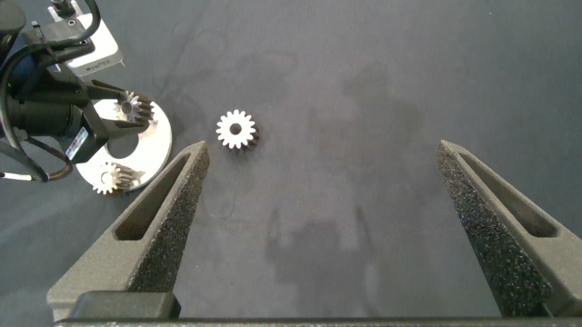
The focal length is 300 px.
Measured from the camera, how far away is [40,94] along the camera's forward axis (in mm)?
261

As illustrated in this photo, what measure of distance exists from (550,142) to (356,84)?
0.842ft

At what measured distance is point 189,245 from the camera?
1.224 ft

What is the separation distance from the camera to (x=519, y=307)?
3.03 inches

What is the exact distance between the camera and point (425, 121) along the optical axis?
0.39 meters

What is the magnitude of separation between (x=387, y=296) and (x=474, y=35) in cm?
36.6

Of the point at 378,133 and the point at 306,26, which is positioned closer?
the point at 378,133

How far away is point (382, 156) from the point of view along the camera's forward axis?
1.258ft

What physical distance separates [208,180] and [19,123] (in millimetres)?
195

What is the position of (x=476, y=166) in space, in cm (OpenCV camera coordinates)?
(6.4, 0.1, 10.4)

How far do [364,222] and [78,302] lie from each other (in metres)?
0.34

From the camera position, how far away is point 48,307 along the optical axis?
1.250 ft

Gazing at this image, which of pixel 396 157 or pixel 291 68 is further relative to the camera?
pixel 291 68

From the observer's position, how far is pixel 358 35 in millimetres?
412

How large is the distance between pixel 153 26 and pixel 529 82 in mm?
533

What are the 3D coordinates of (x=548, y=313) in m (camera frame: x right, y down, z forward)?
(0.059, 0.035, 0.068)

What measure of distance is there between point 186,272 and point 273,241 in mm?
118

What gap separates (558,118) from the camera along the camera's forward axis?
377mm

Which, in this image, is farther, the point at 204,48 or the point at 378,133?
the point at 204,48

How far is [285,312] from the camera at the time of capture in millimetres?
362

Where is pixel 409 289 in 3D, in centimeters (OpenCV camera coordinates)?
(13.9, 15.2, 35.6)
